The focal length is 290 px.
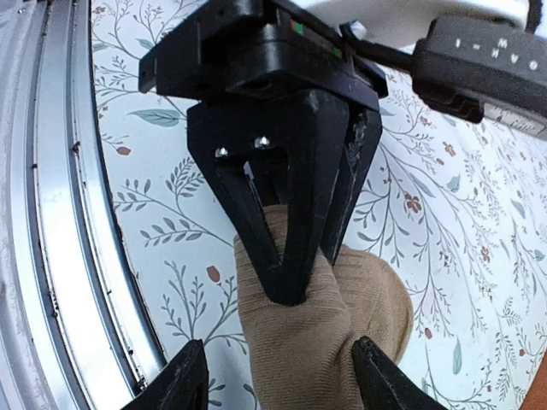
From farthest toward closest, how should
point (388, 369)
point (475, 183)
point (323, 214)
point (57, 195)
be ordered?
point (475, 183) → point (57, 195) → point (323, 214) → point (388, 369)

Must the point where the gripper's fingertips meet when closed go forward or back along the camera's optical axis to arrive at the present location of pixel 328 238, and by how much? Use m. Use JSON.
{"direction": "forward", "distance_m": 0.019}

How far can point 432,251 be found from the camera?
0.597 feet

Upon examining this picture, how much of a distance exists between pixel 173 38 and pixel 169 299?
0.11 m

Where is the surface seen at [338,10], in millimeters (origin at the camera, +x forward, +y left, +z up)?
(79, -21, 62)

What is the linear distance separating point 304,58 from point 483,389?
23.9cm

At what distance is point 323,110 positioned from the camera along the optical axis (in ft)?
0.27

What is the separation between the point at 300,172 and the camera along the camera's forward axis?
91 mm

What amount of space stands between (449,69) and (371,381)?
9.0 cm

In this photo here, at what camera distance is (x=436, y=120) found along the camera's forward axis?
0.26 meters

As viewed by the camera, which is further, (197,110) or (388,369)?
(197,110)

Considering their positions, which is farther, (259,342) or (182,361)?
(259,342)

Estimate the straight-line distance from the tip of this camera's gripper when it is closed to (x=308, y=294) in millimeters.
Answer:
25

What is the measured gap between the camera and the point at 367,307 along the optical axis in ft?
0.42

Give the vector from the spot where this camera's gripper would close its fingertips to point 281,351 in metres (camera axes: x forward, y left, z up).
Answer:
(0.006, -0.001, -0.003)

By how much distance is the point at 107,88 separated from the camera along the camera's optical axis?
166 millimetres

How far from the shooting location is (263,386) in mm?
98

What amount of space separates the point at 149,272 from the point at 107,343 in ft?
0.14

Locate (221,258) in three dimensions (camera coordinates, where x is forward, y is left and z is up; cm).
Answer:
(14.2, 2.6, -2.7)

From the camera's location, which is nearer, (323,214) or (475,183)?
(323,214)

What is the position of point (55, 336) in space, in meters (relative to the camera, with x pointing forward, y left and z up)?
(0.100, 0.103, -0.063)

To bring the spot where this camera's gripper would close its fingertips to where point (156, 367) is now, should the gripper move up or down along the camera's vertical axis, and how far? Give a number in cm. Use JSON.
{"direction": "down", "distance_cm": 2.2}

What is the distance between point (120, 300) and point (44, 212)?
0.214 feet

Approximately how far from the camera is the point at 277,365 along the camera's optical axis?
0.10 m

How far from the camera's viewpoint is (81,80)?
0.536 ft

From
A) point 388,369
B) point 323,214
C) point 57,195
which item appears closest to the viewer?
point 388,369

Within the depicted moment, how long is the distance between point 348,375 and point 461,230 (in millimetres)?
167
